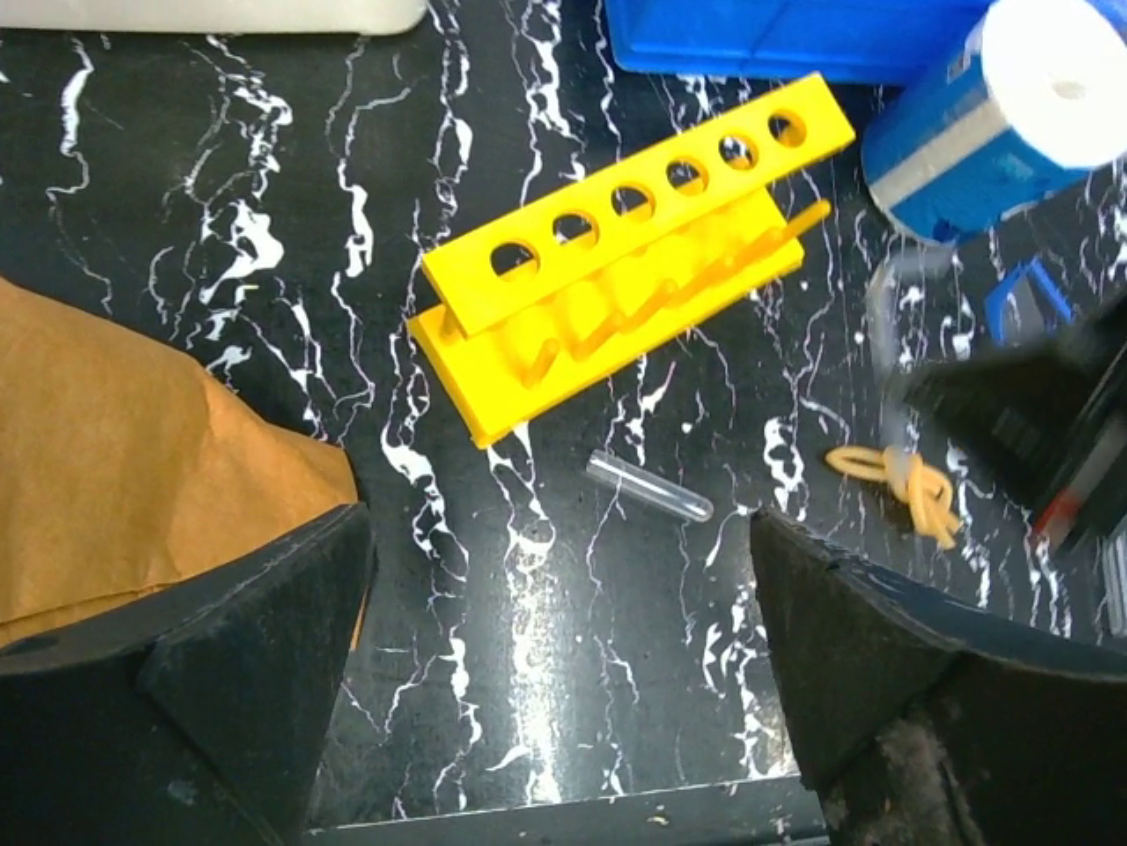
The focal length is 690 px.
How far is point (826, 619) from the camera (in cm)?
10.5
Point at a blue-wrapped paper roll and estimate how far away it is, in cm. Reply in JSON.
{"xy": [1018, 115], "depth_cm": 36.0}
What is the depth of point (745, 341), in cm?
41.8
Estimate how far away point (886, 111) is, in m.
0.444
